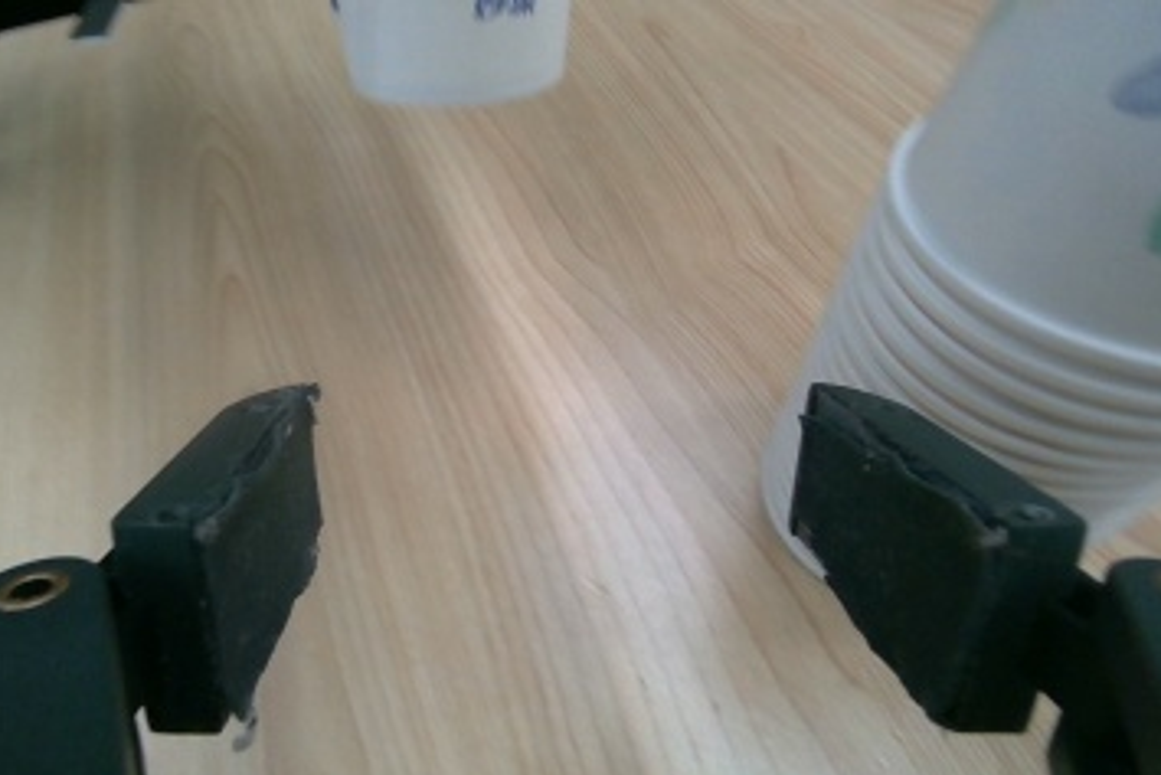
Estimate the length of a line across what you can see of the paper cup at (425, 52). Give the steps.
True size ~ 4.9 cm
Opposite edges: (348, 52), (564, 52)
Size in pixels = 564 - 348 = 216 px
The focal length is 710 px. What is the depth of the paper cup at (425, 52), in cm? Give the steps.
Distance = focal length * true size / size in pixels = 710 * 4.9 / 216 = 16.1 cm
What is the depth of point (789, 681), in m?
0.171
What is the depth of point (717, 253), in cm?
25.8
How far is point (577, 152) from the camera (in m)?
0.300
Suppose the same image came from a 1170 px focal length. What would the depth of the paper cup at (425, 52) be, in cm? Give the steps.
Distance = focal length * true size / size in pixels = 1170 * 4.9 / 216 = 26.5 cm
